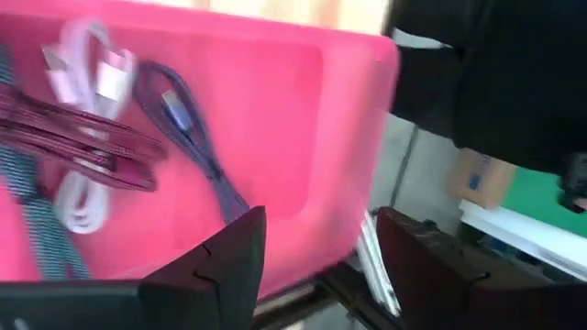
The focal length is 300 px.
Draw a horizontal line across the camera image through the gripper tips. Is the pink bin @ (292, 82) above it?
Yes.
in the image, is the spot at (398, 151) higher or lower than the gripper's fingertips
Higher.
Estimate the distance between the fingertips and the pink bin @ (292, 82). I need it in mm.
Approximately 164 mm.
